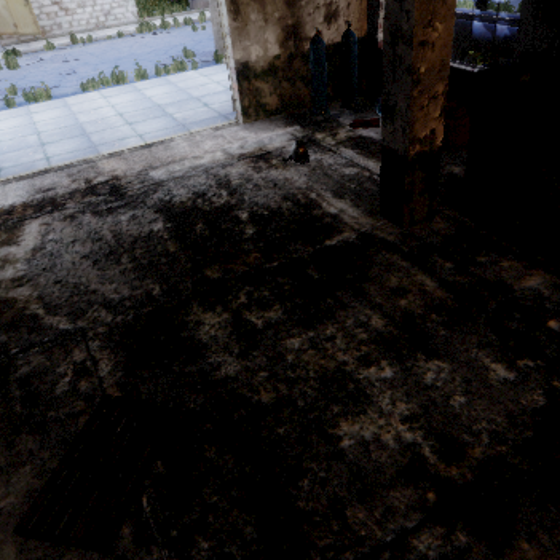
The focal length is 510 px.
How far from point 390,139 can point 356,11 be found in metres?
6.16

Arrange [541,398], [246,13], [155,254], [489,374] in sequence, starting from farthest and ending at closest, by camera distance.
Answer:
[246,13] → [155,254] → [489,374] → [541,398]

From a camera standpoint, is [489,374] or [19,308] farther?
[19,308]

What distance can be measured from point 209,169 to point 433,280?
5015mm

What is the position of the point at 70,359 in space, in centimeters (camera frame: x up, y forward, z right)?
(-87, 542, -222)

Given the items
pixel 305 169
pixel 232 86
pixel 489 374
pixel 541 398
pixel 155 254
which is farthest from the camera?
pixel 232 86

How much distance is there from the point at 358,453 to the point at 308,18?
965cm

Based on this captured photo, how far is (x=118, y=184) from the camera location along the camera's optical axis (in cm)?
928

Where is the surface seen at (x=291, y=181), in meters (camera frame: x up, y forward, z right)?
(1.62, 8.65, 0.20)

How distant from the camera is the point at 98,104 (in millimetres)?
14295

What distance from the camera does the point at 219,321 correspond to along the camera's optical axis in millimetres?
5710

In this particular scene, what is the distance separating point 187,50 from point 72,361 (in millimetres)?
15103

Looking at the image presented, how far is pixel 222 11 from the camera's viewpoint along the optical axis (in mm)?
10346

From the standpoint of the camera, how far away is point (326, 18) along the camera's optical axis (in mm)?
11102

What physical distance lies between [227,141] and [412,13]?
220 inches

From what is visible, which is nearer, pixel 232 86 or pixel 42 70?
pixel 232 86

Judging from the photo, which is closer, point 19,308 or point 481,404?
point 481,404

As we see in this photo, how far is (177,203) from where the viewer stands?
27.5 ft

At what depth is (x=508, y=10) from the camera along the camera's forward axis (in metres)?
18.6

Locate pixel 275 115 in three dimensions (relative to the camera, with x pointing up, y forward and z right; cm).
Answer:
(359, 1159, -9)

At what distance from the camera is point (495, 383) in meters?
4.54

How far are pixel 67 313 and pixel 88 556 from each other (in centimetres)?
322

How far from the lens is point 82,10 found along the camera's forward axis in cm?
2530
